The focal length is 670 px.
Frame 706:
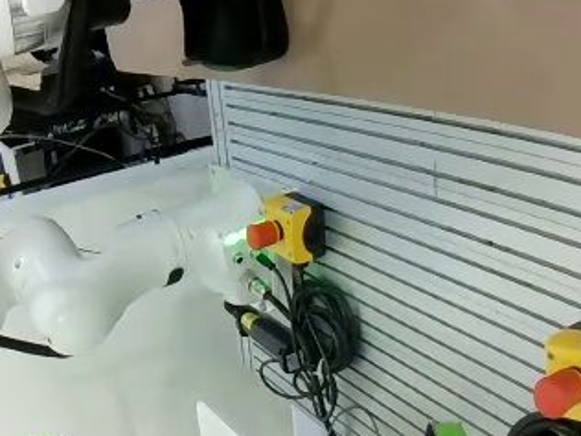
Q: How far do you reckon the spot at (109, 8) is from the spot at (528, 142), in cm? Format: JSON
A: {"estimate_cm": 39.9}
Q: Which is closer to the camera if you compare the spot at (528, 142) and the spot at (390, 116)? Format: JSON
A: {"estimate": "spot at (528, 142)"}
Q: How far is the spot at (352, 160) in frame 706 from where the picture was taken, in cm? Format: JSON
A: {"estimate_cm": 85.5}
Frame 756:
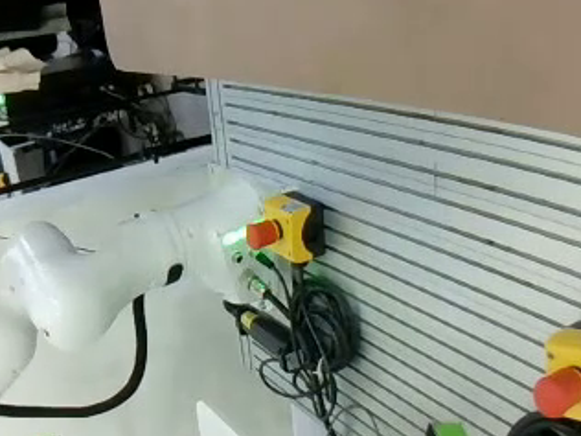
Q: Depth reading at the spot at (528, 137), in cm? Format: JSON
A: {"estimate_cm": 60.8}
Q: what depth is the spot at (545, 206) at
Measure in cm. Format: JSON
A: {"estimate_cm": 61.2}
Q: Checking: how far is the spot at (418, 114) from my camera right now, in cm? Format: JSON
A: {"estimate_cm": 72.7}
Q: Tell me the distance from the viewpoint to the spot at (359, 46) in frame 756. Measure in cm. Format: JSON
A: {"estimate_cm": 57.1}
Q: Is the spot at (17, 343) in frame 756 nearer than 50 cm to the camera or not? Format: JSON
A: {"estimate": false}
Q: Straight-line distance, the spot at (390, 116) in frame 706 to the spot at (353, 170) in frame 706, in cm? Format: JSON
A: {"estimate_cm": 10.9}
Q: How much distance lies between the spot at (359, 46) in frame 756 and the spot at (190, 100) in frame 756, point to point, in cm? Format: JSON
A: {"estimate_cm": 246.2}
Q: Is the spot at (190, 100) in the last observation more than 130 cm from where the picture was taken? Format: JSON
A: {"estimate": true}
